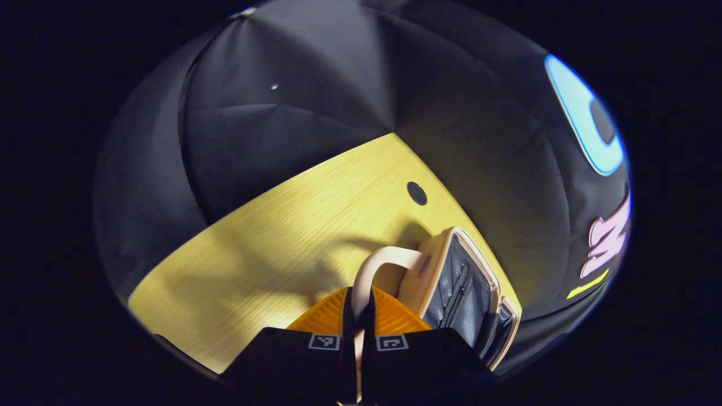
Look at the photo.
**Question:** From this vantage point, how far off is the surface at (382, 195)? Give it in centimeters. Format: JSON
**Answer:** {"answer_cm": 28.5}

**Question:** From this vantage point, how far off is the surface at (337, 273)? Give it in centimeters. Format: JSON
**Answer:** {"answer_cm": 17.8}

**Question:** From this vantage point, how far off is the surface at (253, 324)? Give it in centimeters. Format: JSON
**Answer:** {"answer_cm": 10.4}

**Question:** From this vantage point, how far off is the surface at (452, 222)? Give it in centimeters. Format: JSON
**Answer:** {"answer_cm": 37.8}

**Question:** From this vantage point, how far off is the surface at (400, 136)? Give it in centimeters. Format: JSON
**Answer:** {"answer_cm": 41.8}

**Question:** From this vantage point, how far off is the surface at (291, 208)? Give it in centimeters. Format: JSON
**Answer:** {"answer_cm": 18.7}

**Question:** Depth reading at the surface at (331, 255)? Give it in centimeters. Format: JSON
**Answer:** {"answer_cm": 18.6}

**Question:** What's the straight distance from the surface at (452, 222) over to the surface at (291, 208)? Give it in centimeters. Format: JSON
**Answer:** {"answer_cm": 34.8}

